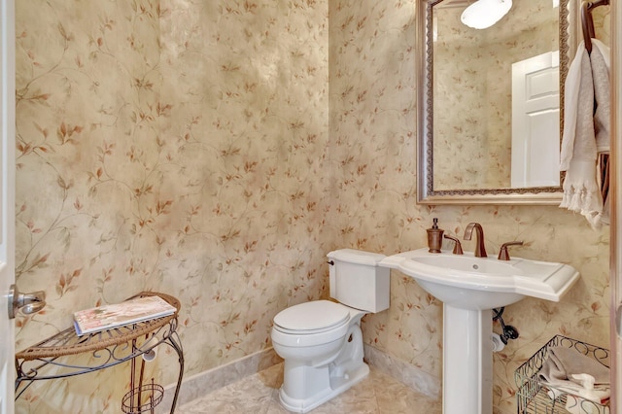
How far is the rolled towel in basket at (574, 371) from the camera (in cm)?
96.6
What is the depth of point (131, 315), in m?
1.118
